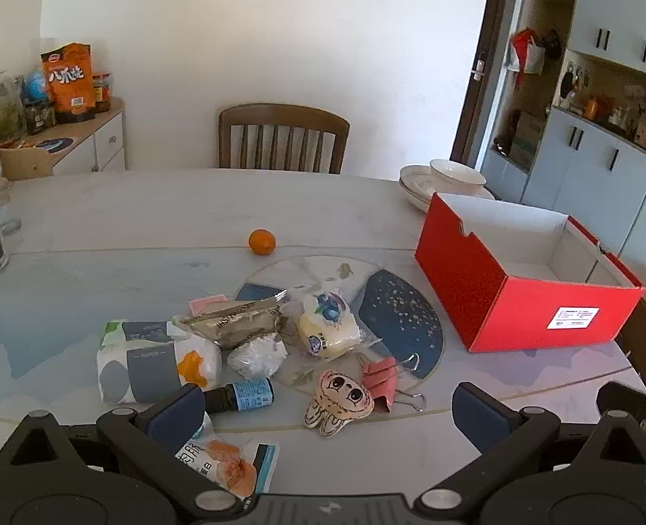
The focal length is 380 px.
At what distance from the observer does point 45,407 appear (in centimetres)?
26.7

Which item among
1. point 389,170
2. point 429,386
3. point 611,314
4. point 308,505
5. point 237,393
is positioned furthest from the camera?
point 389,170

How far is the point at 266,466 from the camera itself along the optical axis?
0.252 meters

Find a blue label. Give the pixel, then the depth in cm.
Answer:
(243,395), 29.9 cm

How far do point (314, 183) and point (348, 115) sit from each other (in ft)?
2.372

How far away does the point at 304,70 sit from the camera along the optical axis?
1.232 metres

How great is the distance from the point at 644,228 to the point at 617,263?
1.720 meters

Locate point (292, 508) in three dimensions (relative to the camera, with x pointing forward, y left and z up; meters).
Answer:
(0.054, 0.005, -0.040)

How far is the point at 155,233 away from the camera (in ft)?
1.741

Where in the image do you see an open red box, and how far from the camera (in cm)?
(512, 291), 36.0 cm

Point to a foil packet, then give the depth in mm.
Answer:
(235, 317), 328 mm

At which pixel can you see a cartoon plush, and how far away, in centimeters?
(339,402), 30.2 centimeters

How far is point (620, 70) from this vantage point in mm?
1741

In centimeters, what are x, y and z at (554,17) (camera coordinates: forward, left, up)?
(228.2, -188.1, 209.2)

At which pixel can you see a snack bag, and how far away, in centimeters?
[229,466], 24.8 centimeters

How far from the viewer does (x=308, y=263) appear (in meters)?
0.518

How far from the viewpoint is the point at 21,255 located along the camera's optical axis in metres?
0.447

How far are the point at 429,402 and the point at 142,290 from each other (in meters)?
0.344

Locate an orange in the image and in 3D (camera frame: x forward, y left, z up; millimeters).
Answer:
(261, 242), at (506, 81, 27)

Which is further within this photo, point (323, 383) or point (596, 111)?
point (596, 111)

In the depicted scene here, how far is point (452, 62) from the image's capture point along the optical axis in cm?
127.9

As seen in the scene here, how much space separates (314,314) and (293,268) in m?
0.143

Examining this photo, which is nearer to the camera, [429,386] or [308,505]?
[308,505]
